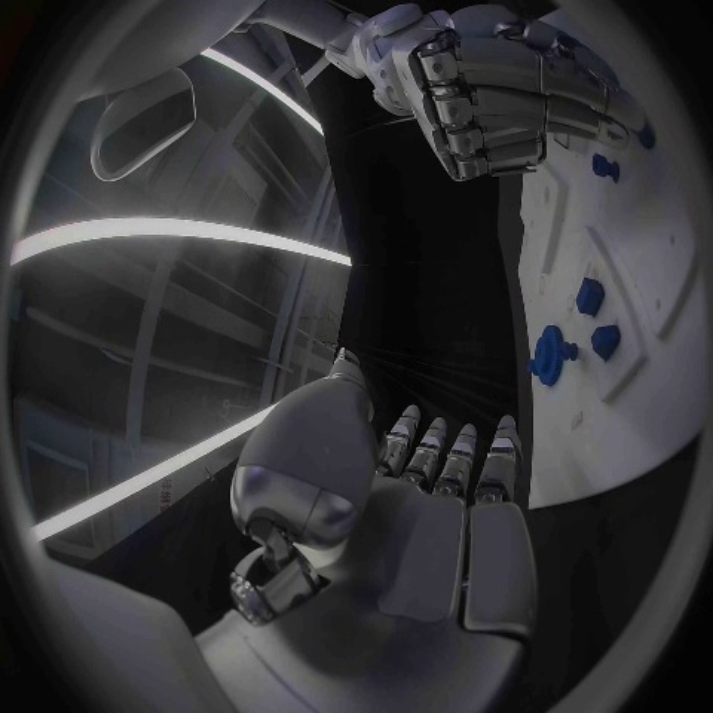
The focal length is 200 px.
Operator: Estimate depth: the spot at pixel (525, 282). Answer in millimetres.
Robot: 271 mm.
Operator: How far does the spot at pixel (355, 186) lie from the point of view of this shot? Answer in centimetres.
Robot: 126.4 cm.
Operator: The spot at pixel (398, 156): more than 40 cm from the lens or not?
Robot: Yes.
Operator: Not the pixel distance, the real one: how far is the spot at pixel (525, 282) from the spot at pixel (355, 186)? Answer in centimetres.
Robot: 137.6 cm.
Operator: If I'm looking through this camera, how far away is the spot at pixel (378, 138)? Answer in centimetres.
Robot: 98.3 cm.
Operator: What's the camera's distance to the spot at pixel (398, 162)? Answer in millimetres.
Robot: 1030 mm.
